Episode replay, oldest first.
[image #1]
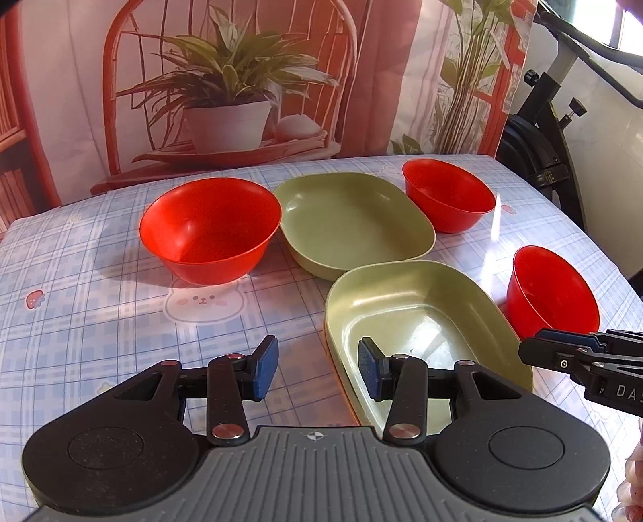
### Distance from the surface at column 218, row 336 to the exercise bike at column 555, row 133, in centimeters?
94.8 centimetres

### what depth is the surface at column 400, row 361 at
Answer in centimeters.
9.6 centimetres

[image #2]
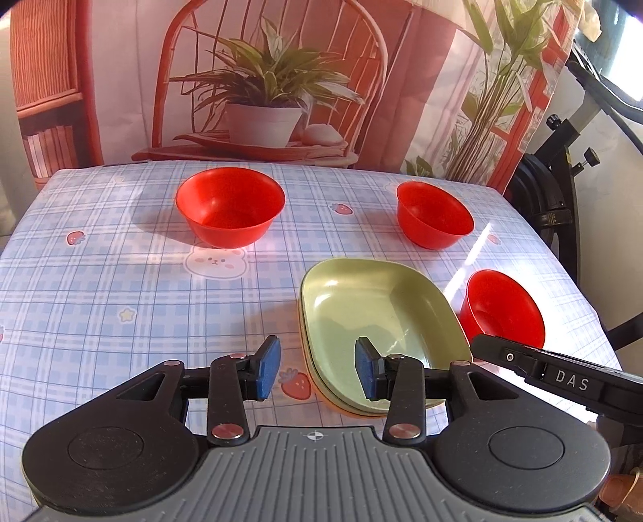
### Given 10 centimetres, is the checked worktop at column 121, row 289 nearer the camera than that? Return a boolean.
false

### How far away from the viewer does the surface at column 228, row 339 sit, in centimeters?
25.1 centimetres

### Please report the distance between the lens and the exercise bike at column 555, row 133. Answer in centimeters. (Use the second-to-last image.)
57.9 centimetres

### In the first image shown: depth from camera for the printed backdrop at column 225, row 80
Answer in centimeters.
37.5 centimetres

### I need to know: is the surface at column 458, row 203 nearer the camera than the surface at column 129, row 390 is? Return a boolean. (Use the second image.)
false

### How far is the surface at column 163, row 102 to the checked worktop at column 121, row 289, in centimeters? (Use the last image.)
36.6 centimetres

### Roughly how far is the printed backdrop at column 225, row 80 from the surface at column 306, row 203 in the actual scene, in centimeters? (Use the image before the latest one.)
25.9 centimetres

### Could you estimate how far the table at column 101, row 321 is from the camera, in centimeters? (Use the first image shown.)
20.3 centimetres

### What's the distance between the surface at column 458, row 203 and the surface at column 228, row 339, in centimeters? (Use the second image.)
36.2 centimetres

